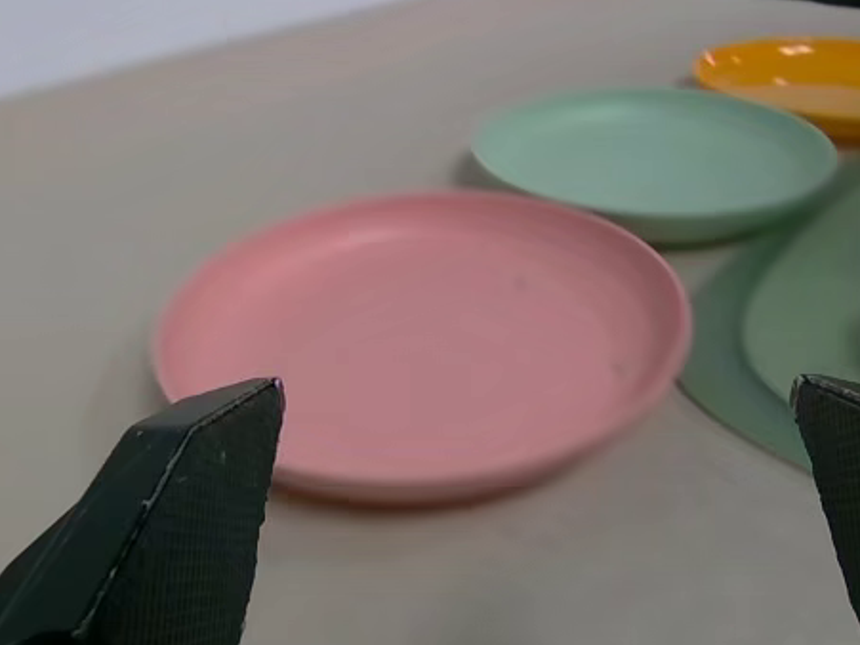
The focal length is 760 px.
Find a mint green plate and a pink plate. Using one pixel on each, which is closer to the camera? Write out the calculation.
Mint green plate: pixel (744, 147), depth ≈ 42.3 cm
Pink plate: pixel (460, 342), depth ≈ 28.1 cm
Compare the depths: 28.1 < 42.3
Closer: pink plate
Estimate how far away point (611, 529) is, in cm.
21.1
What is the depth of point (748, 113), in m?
0.45
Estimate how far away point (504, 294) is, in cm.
30.7
